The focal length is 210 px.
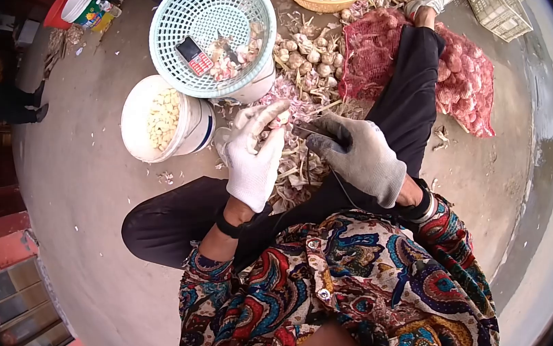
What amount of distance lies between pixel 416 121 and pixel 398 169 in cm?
30.5

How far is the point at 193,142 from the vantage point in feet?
2.153

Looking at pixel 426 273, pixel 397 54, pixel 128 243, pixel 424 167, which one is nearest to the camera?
pixel 426 273

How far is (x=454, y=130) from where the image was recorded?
0.621 m

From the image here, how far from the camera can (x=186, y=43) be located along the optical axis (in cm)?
47.1

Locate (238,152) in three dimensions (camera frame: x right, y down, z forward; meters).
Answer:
(-0.047, -0.026, 0.260)

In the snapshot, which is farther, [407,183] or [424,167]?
[424,167]

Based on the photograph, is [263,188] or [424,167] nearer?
[263,188]

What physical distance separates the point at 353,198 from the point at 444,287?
0.986ft

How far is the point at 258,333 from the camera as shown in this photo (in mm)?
186

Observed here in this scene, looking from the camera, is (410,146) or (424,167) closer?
(410,146)

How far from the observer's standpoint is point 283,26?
0.677 meters

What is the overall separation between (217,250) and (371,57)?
0.725 m

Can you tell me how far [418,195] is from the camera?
23.1cm

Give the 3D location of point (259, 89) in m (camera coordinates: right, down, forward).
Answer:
(-0.056, -0.282, 0.669)

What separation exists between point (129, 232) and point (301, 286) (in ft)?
1.175

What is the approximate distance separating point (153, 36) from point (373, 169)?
573 millimetres

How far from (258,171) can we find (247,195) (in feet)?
0.118

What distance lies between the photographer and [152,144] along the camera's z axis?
0.658 meters

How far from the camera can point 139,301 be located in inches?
36.44

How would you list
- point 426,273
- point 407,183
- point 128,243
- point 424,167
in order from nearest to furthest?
point 426,273, point 407,183, point 128,243, point 424,167

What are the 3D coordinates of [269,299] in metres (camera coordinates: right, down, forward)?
(-0.008, 0.165, 0.239)

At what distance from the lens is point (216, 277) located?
329mm
